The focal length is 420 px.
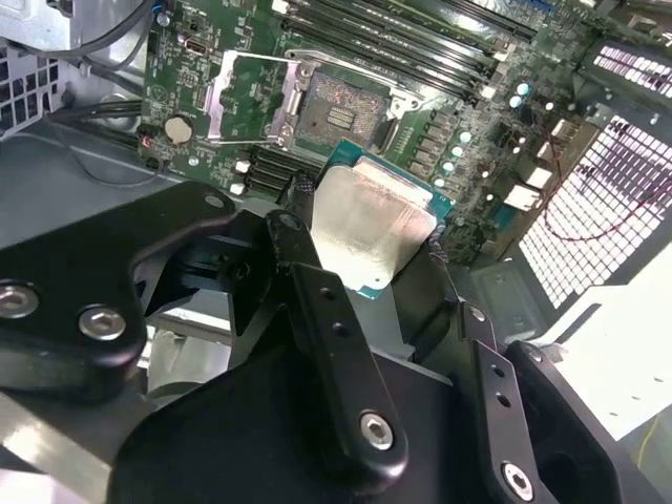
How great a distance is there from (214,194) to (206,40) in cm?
22.7

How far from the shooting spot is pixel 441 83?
29.4cm

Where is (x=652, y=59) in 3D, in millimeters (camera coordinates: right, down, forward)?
(171, -102, 221)

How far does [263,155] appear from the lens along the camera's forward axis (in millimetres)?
327

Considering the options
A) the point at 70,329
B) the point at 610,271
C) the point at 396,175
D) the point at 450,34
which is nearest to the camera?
the point at 70,329

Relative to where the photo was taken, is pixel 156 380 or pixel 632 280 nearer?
pixel 632 280

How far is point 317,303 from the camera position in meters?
0.081

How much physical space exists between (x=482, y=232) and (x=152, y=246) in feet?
1.050

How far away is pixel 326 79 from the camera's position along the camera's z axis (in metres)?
0.292

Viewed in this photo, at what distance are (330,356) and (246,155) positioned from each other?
0.269 metres

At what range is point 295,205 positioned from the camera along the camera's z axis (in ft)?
0.419

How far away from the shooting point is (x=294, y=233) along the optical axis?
0.107 m

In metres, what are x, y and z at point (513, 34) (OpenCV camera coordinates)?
(0.118, -0.141, 0.269)

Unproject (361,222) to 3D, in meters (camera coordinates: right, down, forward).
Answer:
(0.009, -0.010, 0.142)

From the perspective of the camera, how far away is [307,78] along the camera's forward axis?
0.290 m

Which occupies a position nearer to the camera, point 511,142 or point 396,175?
point 396,175

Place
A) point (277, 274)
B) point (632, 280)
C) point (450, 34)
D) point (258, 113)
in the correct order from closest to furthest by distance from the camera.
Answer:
point (277, 274) → point (632, 280) → point (450, 34) → point (258, 113)

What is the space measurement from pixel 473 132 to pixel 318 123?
11.7cm

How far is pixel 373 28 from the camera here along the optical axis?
0.899 ft

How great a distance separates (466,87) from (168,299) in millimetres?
271

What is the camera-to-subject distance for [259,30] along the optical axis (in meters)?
0.279

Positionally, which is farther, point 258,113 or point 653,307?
point 653,307

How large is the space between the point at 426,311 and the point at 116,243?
0.089 m
